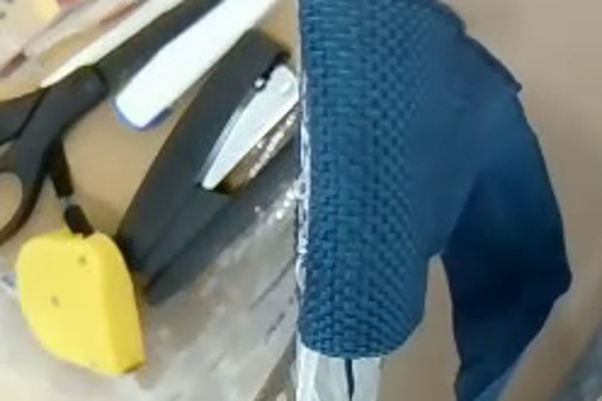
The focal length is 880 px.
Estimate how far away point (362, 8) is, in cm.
10.2
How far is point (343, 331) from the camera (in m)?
0.108
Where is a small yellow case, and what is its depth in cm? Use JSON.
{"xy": [74, 278], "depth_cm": 35.0}
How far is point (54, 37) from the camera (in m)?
0.385
